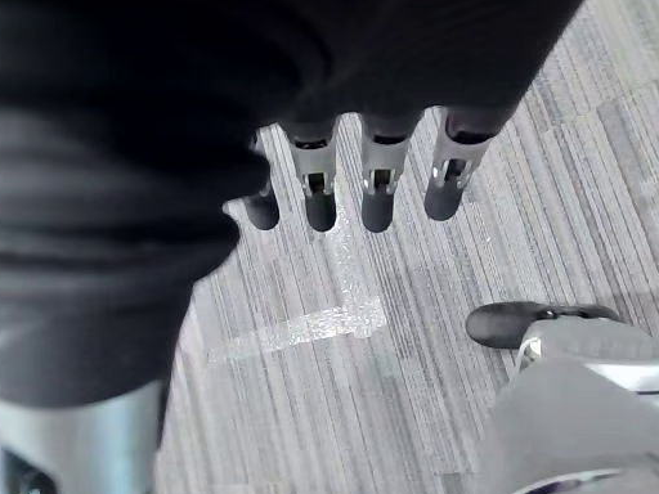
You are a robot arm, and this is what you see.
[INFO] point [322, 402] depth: 0.753 m
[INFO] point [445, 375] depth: 0.623 m
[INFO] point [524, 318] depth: 0.552 m
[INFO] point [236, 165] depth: 0.065 m
